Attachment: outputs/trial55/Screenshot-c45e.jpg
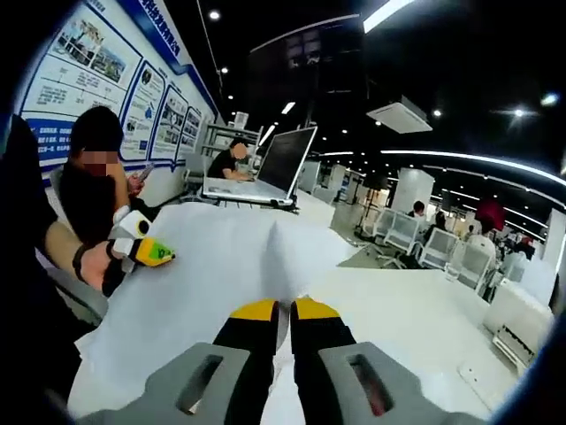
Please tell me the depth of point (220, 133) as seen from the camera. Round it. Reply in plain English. Point (220, 133) sits 15 feet from the camera.
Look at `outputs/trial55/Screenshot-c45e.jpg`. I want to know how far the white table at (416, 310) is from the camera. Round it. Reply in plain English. The range from the camera to the white table at (416, 310) is 1 foot.
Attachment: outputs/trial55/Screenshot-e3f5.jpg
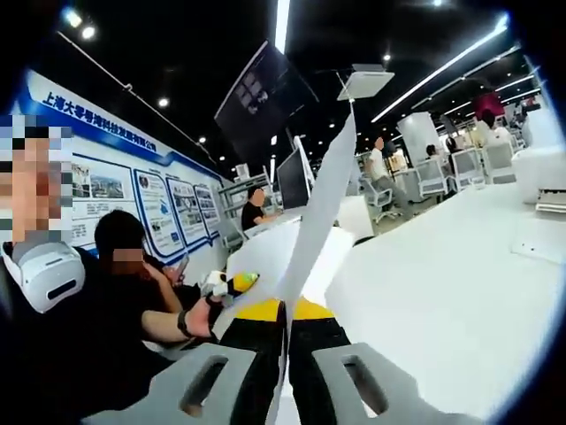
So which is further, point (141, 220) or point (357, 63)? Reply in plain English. Given point (141, 220) and point (357, 63), the farther one from the lens is point (357, 63).
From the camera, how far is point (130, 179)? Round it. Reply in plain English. Point (130, 179) sits 5 feet from the camera.
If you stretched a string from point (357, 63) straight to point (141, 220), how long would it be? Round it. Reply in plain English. The direct distance between point (357, 63) and point (141, 220) works out to 12 feet.
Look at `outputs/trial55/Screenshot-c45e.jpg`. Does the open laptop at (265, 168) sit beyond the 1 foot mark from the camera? yes
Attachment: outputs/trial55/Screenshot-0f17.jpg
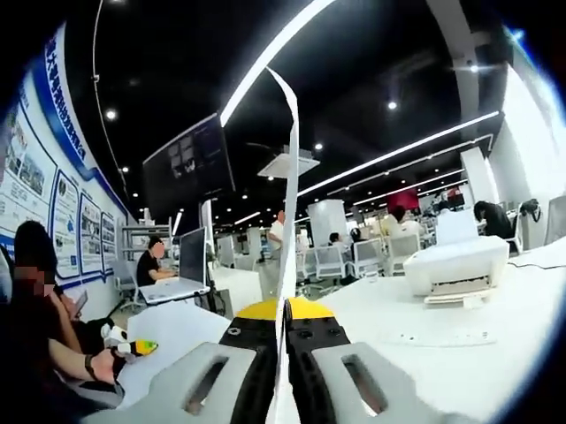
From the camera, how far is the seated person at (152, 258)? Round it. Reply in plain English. The photo places the seated person at (152, 258) at a depth of 7 feet.
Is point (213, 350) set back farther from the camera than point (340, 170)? no
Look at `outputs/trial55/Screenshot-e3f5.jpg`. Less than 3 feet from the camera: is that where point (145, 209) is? no
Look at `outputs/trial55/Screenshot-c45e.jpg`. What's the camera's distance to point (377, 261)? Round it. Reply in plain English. The distance between the camera and point (377, 261) comes out to 9 feet.
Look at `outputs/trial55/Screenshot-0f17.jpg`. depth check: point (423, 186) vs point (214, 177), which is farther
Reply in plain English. Given point (423, 186) and point (214, 177), the farther one from the lens is point (423, 186).
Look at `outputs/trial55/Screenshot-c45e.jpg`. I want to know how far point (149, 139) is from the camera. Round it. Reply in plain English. The camera depth at point (149, 139) is 6 feet.
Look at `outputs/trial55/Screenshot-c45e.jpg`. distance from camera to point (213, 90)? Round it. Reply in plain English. The camera depth at point (213, 90) is 11 feet.
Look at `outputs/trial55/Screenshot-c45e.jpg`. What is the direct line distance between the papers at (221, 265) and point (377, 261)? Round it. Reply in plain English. As the crow flies, the papers at (221, 265) to point (377, 261) is 11 feet.
